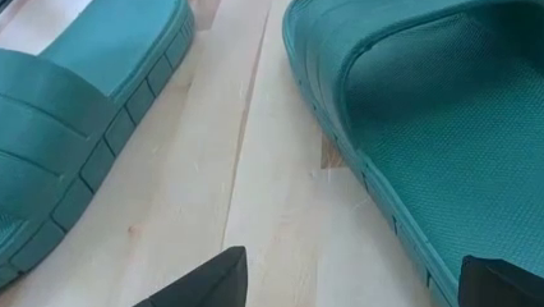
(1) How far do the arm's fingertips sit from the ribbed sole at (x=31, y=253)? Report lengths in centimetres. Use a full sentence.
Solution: The distance separating the ribbed sole at (x=31, y=253) from the fingertips is 16.5 centimetres.
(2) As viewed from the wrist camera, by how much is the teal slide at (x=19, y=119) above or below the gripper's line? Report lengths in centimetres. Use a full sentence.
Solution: Seen from the wrist camera, the teal slide at (x=19, y=119) sits off the gripper axis vertically, at 1.9 centimetres up.
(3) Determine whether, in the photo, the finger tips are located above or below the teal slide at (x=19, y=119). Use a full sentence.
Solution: The finger tips appear below the teal slide at (x=19, y=119) in the photo.
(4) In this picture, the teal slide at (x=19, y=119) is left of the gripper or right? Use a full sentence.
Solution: To line up with the teal slide at (x=19, y=119), the gripper must shift left.
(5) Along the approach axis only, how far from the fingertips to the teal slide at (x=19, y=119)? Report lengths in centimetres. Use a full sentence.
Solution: In the pointing direction, the distance still to close between the jaws and the teal slide at (x=19, y=119) is 9.3 centimetres.
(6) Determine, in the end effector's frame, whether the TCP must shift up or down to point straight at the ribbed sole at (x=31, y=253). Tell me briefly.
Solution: Go down.
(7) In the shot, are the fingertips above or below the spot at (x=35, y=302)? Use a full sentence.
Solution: In the shot, the fingertips are above the spot at (x=35, y=302).
